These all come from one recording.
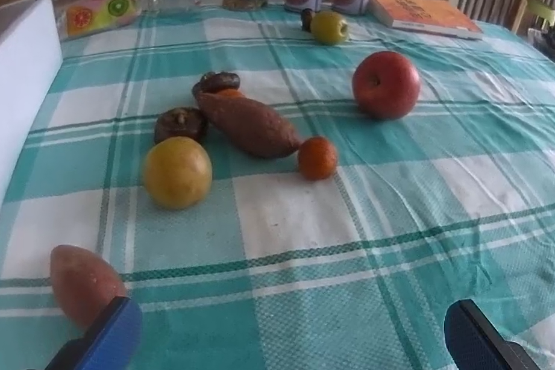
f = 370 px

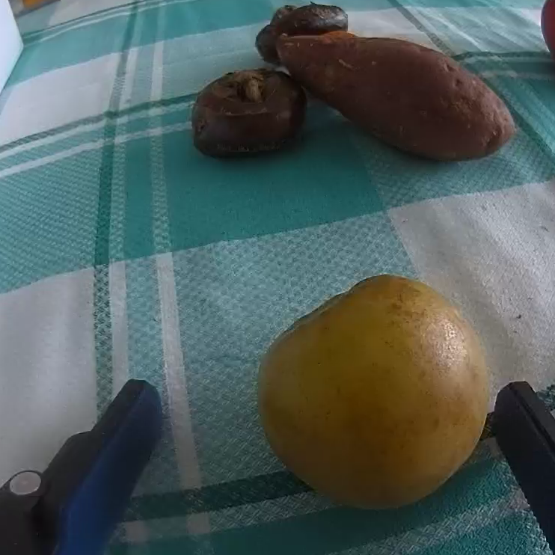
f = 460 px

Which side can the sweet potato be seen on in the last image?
Right

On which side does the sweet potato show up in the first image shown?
Left

